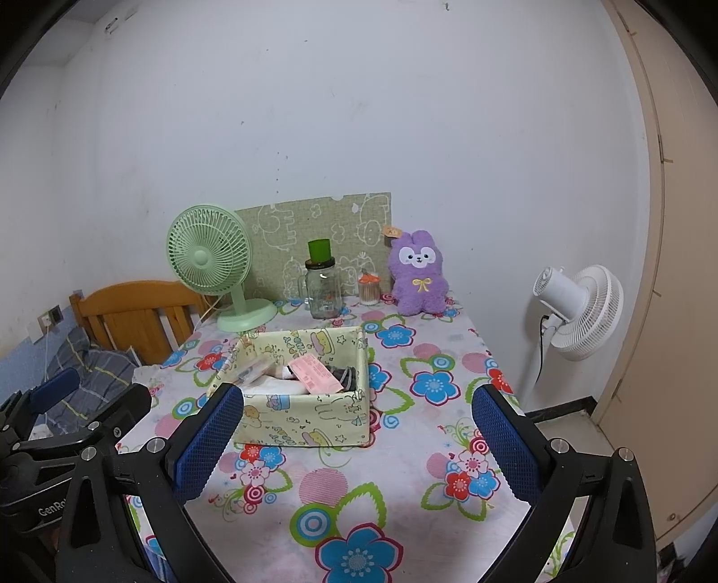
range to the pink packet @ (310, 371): 369 millimetres
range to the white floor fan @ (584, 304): 556 millimetres
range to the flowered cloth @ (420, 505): 238 millimetres
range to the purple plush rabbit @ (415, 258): 649 millimetres
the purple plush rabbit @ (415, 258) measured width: 119 millimetres
